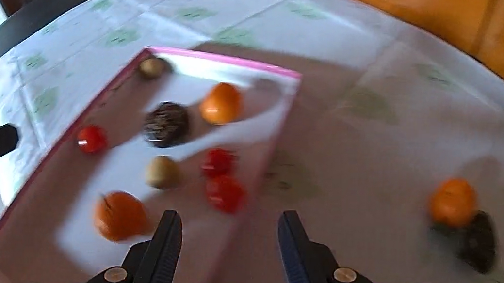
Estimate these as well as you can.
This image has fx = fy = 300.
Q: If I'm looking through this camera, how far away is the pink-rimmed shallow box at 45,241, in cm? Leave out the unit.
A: 21.8
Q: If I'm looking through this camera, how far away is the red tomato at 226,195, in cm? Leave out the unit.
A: 20.9
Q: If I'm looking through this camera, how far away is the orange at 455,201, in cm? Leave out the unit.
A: 17.5
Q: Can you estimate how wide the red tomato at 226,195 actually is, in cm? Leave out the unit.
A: 3.0
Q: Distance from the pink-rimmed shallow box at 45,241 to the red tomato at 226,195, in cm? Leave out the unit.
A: 16.9
